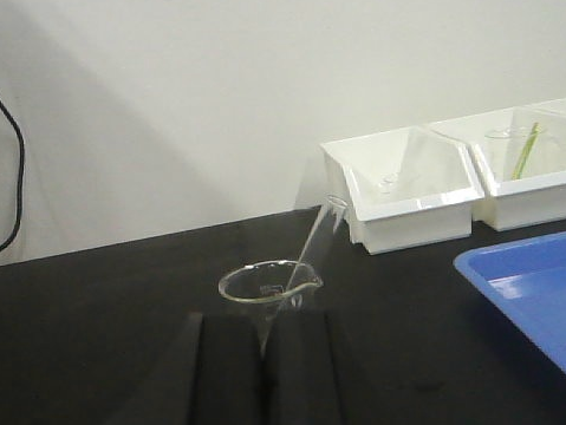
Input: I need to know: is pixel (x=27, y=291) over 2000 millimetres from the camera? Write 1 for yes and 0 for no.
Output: 0
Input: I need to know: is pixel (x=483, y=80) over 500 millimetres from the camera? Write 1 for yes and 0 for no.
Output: 1
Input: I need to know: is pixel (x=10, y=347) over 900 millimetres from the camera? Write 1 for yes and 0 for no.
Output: 0
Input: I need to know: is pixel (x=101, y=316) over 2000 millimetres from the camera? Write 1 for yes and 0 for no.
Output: 0
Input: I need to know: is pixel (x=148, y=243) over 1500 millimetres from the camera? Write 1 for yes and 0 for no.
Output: 0
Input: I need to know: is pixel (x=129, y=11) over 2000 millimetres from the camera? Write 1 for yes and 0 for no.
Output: 0
